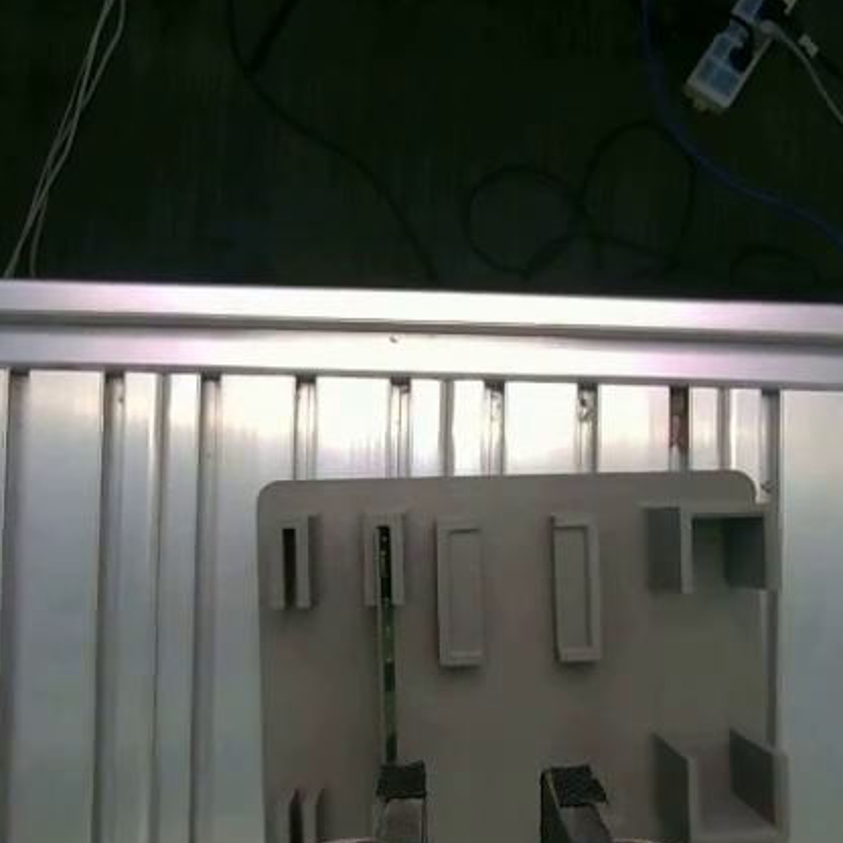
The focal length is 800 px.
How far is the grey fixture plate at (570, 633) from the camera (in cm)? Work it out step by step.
Real span ≈ 20.8 cm
Opposite edges: (265, 727), (767, 715)
Span in pixels = √((767 - 265)² + (727 - 715)²) = 502 px
Distance from the camera = focal length · real span / span in pixels = 800 · 20.8 / 502 = 33.1 cm
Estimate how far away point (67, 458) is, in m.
0.33
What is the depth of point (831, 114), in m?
1.22
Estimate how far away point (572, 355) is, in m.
0.34
